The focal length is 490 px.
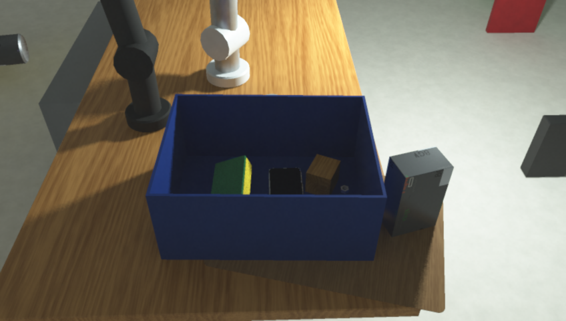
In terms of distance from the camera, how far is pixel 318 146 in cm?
112.9

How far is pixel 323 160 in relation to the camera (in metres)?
1.056

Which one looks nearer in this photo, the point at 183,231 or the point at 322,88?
the point at 183,231

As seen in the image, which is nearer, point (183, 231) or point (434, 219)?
point (183, 231)

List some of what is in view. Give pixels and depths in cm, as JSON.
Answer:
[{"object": "box", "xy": [415, 190], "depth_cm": 89.9}, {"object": "sponge", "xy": [232, 176], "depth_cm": 94.9}, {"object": "block", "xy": [322, 175], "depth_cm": 102.0}]

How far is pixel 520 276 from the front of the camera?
5.789 ft

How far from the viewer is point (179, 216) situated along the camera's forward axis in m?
0.849

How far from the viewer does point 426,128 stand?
94.80 inches

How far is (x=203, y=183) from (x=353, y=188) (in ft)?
1.069

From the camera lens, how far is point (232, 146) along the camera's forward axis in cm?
112.8

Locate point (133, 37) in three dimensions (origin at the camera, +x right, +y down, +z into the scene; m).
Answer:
(-0.325, -0.268, 1.076)

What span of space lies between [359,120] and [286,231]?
0.335 metres

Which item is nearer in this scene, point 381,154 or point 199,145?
point 199,145

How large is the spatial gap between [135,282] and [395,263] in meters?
0.479

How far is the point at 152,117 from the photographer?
120.6 centimetres

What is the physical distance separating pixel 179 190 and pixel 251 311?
0.333 meters

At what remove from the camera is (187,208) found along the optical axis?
2.745ft

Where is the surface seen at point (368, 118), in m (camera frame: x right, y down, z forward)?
(0.171, -0.084, 0.984)
